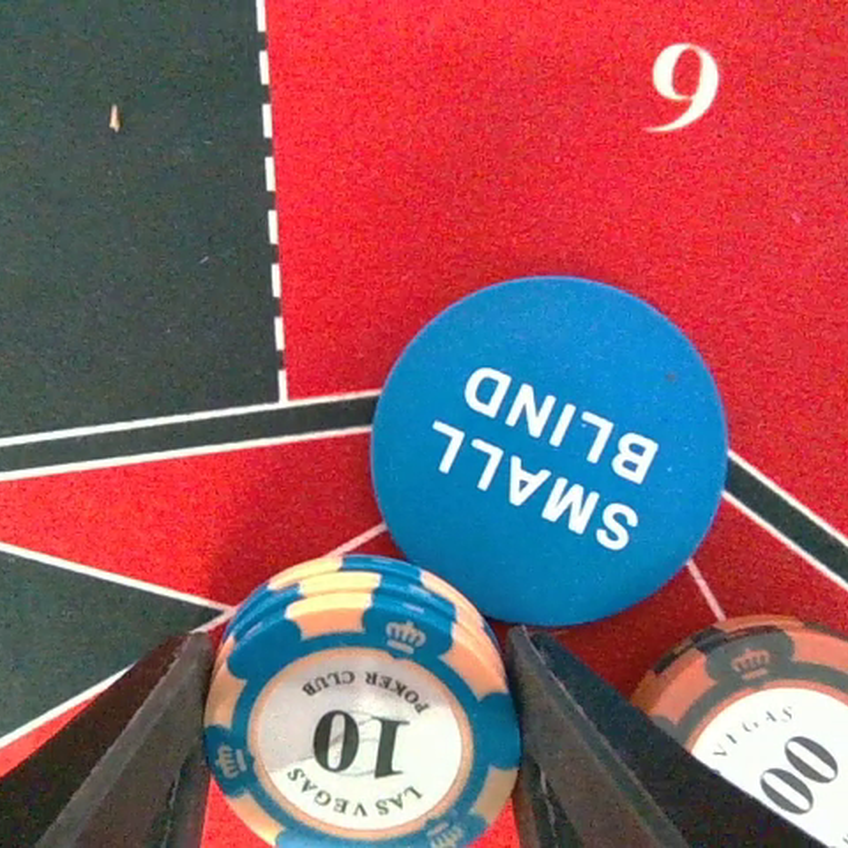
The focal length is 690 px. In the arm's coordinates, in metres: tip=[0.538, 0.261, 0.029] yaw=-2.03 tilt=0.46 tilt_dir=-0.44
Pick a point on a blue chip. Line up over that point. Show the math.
Blue chip: pixel (548, 449)
Where the gripper would land: (357, 672)
Offset right in the image ~ 0.026 m
Offset up in the image ~ 0.031 m
Image right, in the arm's axes = (cos(yaw), sin(yaw)) = (cos(-2.03), sin(-2.03)) = (-0.443, -0.896)
Image up, in the arm's axes = (-sin(yaw), cos(yaw)) = (0.896, -0.443)
Move = offset right * image right + offset up * image up = 0.026 * (-0.443, -0.896) + 0.031 * (0.896, -0.443) = (0.016, -0.037) m
Target = tip + move = (0.538, 0.261) + (0.016, -0.037) = (0.554, 0.224) m
Length of the move = sqrt(0.016**2 + (-0.037)**2) = 0.040 m
Already lined up (within 0.02 m)? 0.040 >= 0.02, so no
